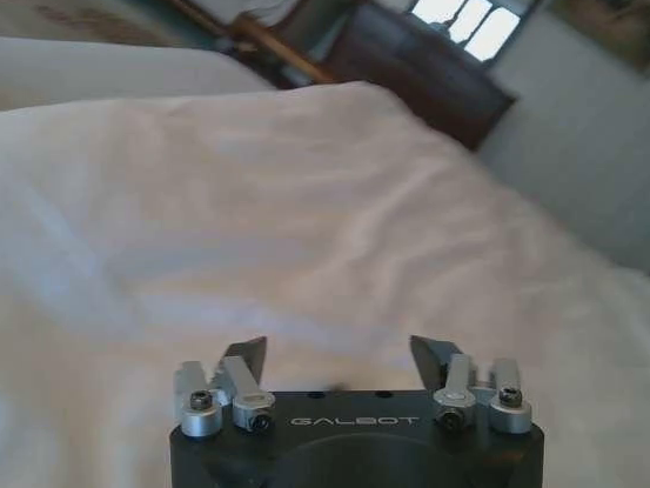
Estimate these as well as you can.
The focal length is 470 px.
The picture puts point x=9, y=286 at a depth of 22.2 cm.
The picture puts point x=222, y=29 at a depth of 275.2 cm.
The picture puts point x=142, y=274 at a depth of 28.6 cm.
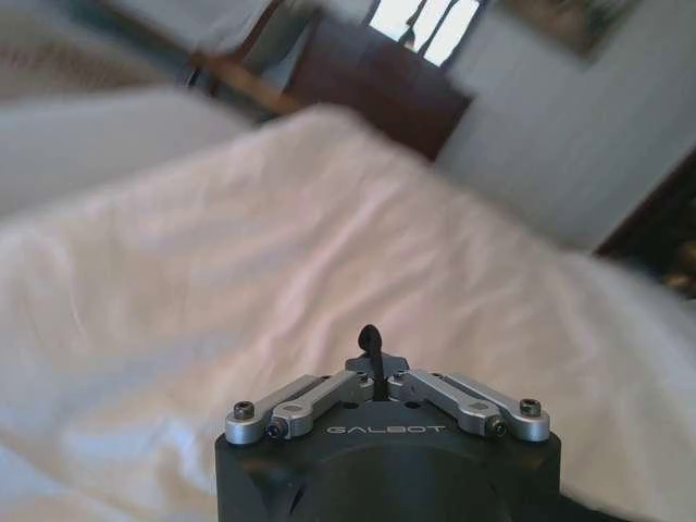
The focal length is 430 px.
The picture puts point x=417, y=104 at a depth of 277.9 cm.
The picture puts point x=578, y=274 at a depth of 133.4 cm.
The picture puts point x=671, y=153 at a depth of 305.6 cm.
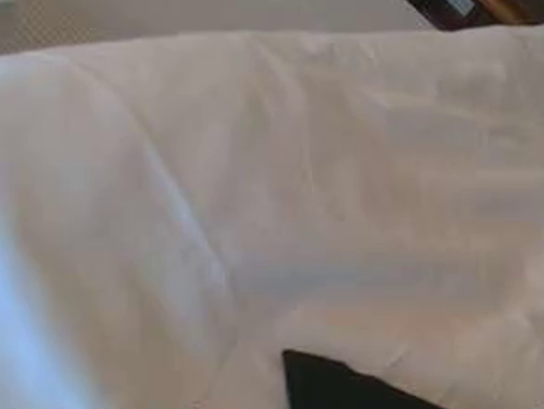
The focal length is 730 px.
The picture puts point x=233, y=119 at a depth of 37.4 cm.
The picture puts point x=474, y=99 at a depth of 69.2 cm.
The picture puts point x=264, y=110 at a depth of 40.2 cm.
